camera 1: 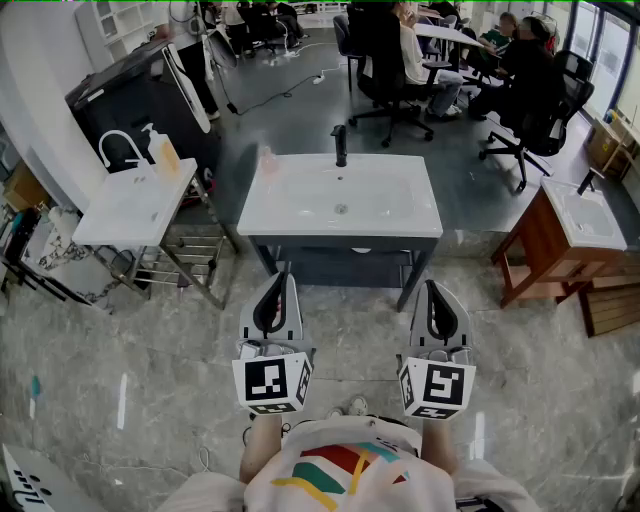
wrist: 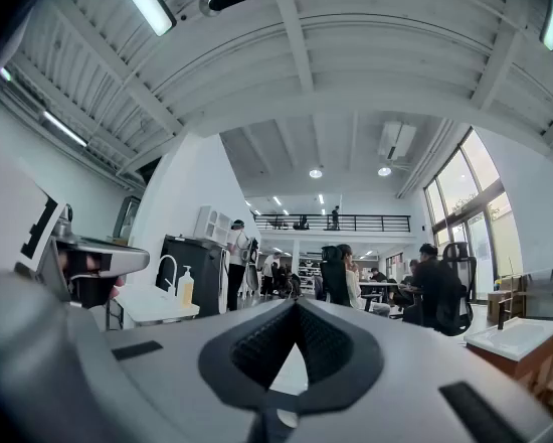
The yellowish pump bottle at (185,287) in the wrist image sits 0.93m from the camera.
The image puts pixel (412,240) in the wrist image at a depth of 4.70m.
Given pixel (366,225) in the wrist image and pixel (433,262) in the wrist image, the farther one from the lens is pixel (366,225) in the wrist image.
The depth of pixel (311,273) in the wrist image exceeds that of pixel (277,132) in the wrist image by 0.81m.
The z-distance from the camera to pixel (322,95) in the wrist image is 1.10m.
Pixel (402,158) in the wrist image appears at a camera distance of 4.41m.
